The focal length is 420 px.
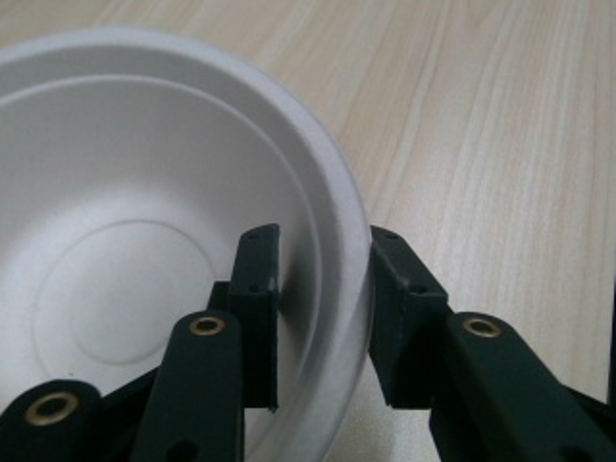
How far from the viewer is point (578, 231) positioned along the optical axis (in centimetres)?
15.1

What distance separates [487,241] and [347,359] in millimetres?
87

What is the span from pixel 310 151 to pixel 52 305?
92 millimetres

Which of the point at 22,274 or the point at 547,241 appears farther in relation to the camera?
the point at 547,241

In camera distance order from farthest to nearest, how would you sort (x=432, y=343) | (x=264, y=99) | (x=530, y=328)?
(x=530, y=328)
(x=264, y=99)
(x=432, y=343)

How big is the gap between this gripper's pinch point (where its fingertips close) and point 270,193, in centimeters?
2.2

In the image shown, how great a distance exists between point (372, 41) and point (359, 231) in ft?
0.404

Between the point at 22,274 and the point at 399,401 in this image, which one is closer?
the point at 399,401

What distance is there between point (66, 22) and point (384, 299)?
0.186 m

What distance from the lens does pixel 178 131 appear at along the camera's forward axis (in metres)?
0.123

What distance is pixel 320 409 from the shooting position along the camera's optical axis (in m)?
0.079

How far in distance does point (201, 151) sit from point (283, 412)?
8.0 cm

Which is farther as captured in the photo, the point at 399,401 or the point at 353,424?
the point at 353,424

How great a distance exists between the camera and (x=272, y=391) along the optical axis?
7.4 centimetres

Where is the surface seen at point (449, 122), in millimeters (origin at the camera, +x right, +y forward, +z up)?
(55, 168, 43)

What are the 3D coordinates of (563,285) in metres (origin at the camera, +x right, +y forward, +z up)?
(0.083, 0.142, -0.018)

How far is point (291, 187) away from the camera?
0.358 feet

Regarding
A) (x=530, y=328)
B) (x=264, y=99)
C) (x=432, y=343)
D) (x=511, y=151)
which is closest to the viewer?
(x=432, y=343)

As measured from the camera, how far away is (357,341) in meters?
0.079

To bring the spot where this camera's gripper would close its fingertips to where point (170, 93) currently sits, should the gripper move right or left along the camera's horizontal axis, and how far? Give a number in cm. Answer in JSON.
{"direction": "left", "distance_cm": 4.2}

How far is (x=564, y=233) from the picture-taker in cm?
15.0

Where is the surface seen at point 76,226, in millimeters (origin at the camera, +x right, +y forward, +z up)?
(-77, 132, 2)

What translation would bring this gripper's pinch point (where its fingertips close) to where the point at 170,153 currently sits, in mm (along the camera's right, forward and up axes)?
(-46, 14, 31)

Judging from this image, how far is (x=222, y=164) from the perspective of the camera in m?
0.123

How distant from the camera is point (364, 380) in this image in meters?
0.123

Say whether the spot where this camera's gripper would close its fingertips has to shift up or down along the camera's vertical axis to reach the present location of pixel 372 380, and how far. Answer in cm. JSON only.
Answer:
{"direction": "down", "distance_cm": 3.7}

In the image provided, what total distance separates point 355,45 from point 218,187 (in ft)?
0.323
